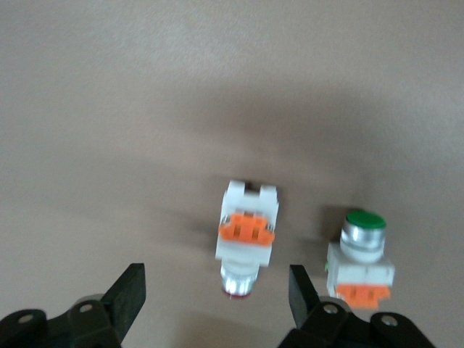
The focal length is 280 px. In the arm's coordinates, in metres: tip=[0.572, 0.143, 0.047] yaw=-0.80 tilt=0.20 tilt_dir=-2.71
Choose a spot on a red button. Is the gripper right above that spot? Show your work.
Red button: pixel (246, 235)
Where the gripper would land: (221, 257)
Offset right in the image ≈ 0.018 m
Offset up in the image ≈ 0.016 m
Image right, in the arm's axes = (cos(yaw), sin(yaw)) = (cos(-0.80), sin(-0.80)) = (0.697, -0.717)
Image up, in the arm's axes = (-sin(yaw), cos(yaw)) = (0.717, 0.697)
Move = offset right × image right + offset up × image up = 0.018 × (0.697, -0.717) + 0.016 × (0.717, 0.697) = (0.024, -0.002) m
Goal = tip + move = (0.572, 0.143) + (0.024, -0.002) = (0.596, 0.141) m
Length of the move = √(0.024² + (-0.002)²) = 0.024 m
Lined up (within 0.02 m)? 0.024 ≥ 0.02, so no
